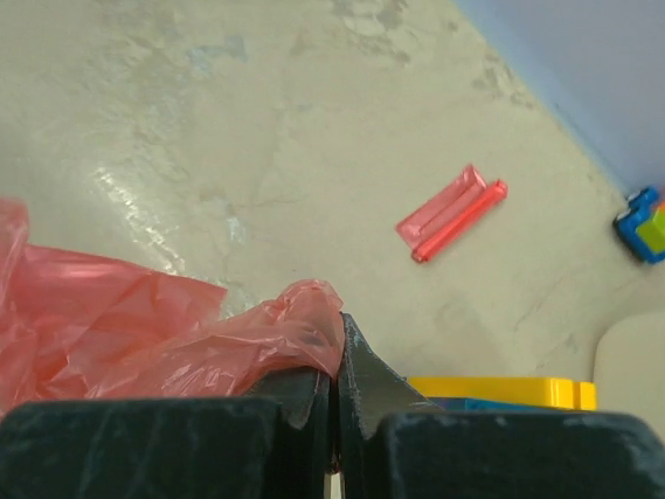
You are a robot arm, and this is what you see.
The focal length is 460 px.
What's nearer the camera in this picture, the spot at pixel (217, 251) or the spot at pixel (506, 275)?

Pretty sure it's the spot at pixel (217, 251).

How far into the scene is the spot at pixel (123, 109), counting from the camera?

Roughly 38.3 cm.

Can you tell how far the folded red strip is from the camera?

The depth is 43.4 cm.

